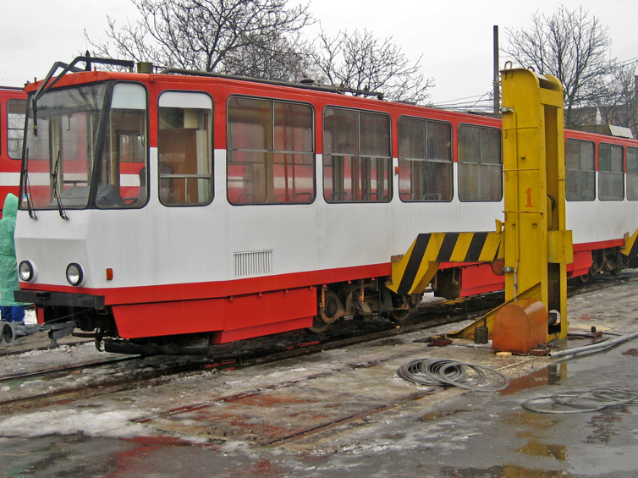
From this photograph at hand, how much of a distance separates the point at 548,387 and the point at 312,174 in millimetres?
3783

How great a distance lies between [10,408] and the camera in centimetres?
698

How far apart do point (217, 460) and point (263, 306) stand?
136 inches

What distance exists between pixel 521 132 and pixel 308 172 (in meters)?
2.67

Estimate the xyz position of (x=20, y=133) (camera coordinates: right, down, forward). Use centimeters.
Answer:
(-552, -196, 1401)

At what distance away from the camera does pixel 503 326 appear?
28.8 feet

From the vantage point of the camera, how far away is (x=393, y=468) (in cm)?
506

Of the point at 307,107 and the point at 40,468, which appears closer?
the point at 40,468

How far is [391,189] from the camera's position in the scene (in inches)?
415

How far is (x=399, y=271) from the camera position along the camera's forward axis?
10594 mm

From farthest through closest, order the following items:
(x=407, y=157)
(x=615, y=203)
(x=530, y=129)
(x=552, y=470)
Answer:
(x=615, y=203)
(x=407, y=157)
(x=530, y=129)
(x=552, y=470)

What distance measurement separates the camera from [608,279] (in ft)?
59.4

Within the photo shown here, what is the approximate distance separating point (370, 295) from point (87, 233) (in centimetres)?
446

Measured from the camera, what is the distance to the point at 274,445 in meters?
5.68

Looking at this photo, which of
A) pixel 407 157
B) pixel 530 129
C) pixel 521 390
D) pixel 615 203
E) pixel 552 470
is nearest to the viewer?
pixel 552 470

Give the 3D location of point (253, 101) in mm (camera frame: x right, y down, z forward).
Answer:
(-743, -1567, 8507)

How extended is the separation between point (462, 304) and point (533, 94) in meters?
5.74

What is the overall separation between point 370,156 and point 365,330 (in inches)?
105

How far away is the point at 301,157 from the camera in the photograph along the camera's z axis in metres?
9.09

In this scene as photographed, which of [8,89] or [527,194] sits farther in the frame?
[8,89]

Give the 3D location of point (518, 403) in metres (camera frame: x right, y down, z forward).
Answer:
(1.78, 1.46, 6.68)

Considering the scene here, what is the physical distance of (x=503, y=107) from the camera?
30.4 ft
